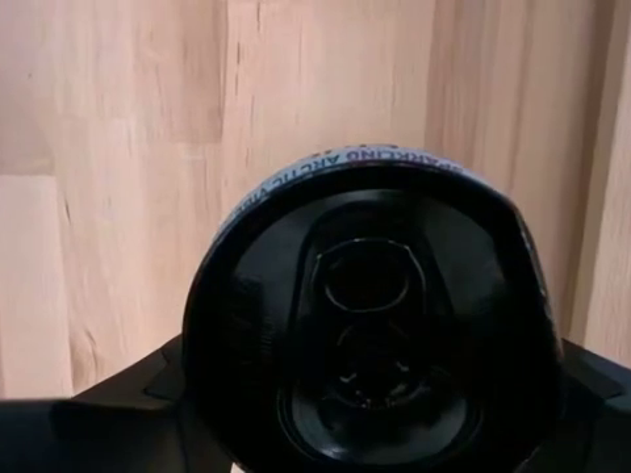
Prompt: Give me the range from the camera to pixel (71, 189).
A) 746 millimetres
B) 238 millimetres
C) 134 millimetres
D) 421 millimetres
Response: B

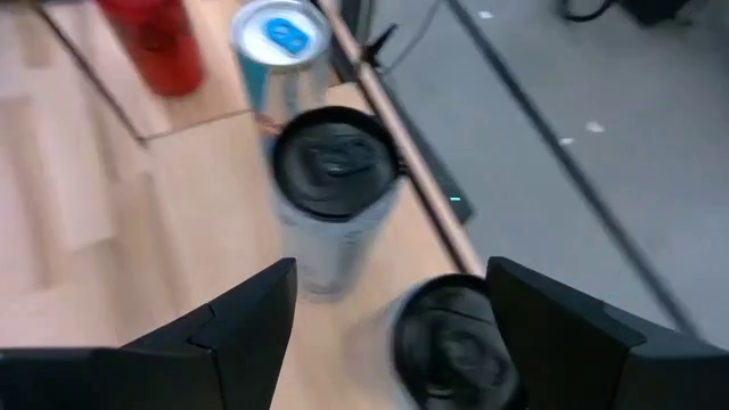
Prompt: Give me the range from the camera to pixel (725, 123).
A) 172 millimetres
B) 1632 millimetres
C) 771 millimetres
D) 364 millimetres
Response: B

